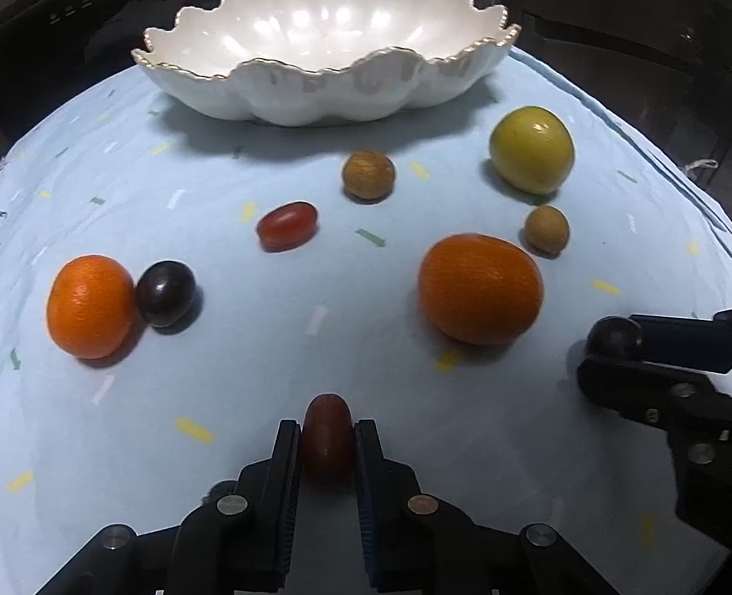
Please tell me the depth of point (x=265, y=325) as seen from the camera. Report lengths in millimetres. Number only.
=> 152
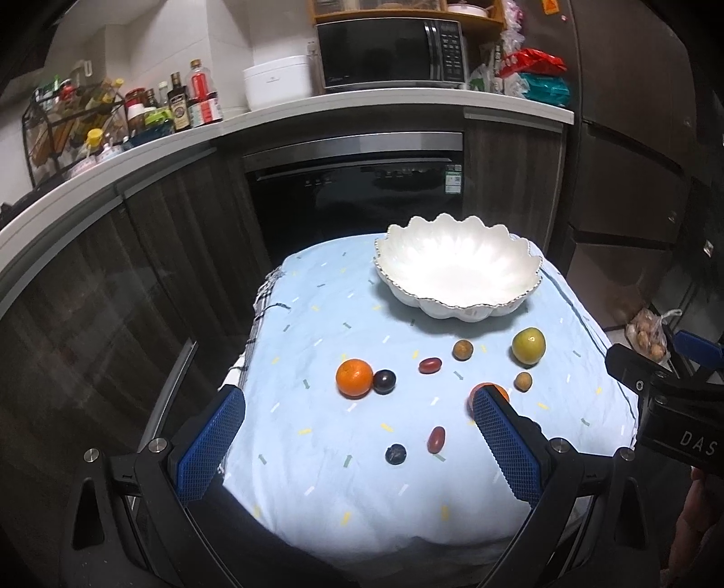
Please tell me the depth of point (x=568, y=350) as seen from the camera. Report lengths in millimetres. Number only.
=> 318
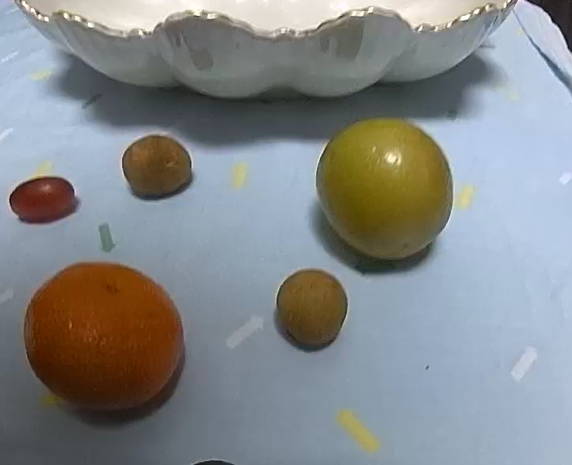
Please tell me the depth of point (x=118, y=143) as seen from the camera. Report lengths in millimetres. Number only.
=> 224
